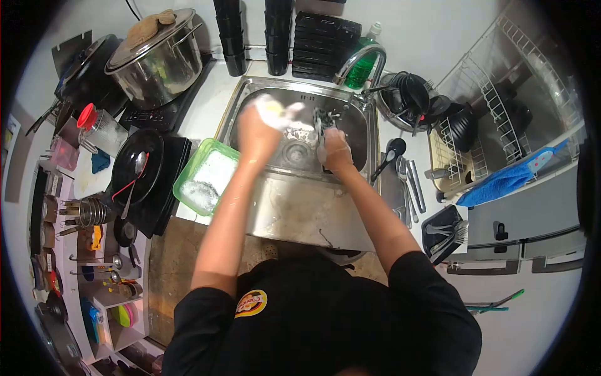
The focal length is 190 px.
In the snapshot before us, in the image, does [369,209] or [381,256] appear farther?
[369,209]

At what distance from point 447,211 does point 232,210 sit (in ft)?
2.04

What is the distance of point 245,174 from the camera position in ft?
0.95

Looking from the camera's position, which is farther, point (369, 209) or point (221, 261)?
point (369, 209)

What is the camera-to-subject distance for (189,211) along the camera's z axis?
1.409ft

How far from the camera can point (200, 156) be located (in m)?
0.42

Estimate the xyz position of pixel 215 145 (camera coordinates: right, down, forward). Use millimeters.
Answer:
(-209, -108, 449)

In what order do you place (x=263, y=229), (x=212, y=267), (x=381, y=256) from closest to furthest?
(x=212, y=267)
(x=381, y=256)
(x=263, y=229)

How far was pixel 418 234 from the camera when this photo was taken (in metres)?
0.47

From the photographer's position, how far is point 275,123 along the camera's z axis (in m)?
0.29

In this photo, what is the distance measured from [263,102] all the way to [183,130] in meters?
0.36

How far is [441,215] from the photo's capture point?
484 mm

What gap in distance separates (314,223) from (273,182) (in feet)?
0.46

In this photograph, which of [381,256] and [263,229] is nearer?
[381,256]

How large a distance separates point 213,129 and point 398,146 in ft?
1.76

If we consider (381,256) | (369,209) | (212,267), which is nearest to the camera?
(212,267)

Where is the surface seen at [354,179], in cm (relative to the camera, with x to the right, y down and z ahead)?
(12.5, -1.9, 41.5)

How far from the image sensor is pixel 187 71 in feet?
1.46

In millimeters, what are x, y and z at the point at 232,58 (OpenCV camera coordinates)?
(-212, -415, 489)

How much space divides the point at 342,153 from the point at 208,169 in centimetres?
33.0

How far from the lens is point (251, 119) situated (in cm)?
28.0

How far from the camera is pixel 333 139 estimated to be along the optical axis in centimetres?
46.7

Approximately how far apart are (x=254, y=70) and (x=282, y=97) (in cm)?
23.4
